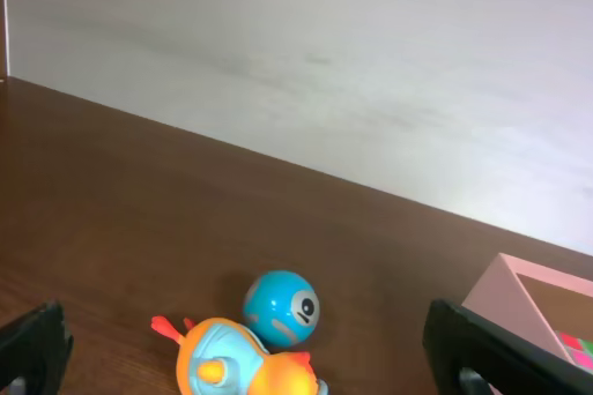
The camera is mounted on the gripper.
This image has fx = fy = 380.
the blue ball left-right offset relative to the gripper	right 2.3 cm
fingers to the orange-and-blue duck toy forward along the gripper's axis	8.2 cm
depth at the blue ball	27.6 cm
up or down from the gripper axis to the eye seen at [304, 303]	down
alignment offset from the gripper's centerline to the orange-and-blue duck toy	left 1.3 cm, down 12.0 cm
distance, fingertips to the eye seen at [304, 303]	19.4 cm
